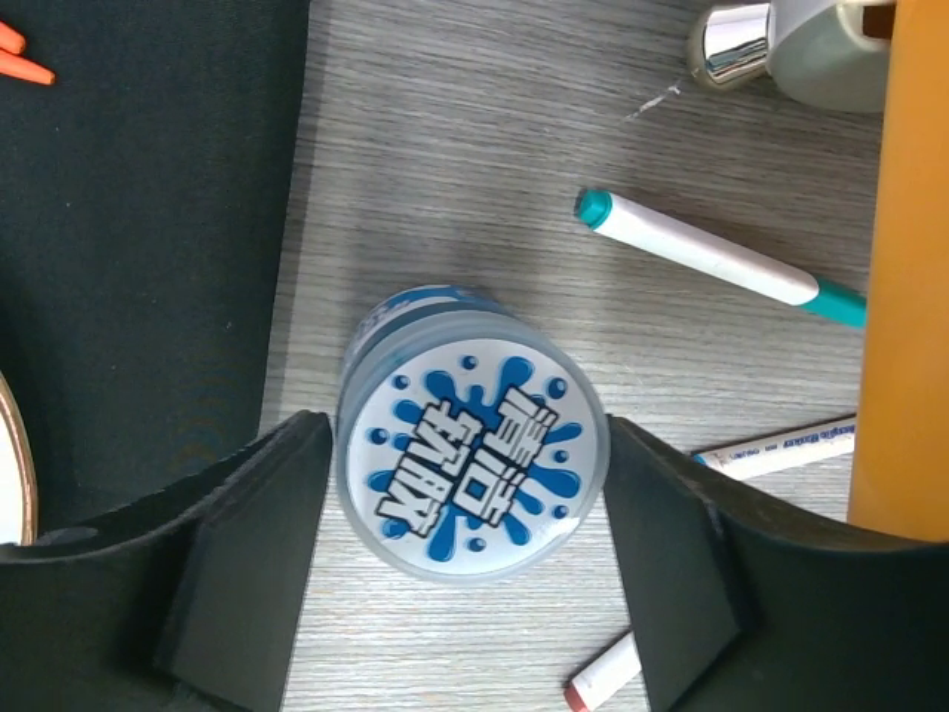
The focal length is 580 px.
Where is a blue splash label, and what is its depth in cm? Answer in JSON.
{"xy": [472, 451], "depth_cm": 12.2}
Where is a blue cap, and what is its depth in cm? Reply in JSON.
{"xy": [595, 203], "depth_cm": 18.5}
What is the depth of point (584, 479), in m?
0.130
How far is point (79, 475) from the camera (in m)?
0.170
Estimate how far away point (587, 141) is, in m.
0.188
